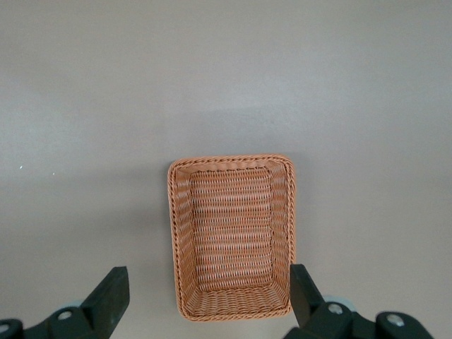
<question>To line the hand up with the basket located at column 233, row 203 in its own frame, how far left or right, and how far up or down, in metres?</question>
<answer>right by 0.027 metres and down by 0.057 metres</answer>
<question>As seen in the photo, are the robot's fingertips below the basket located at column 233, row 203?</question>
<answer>yes</answer>
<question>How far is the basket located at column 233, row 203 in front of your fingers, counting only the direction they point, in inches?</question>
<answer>16.3 inches</answer>
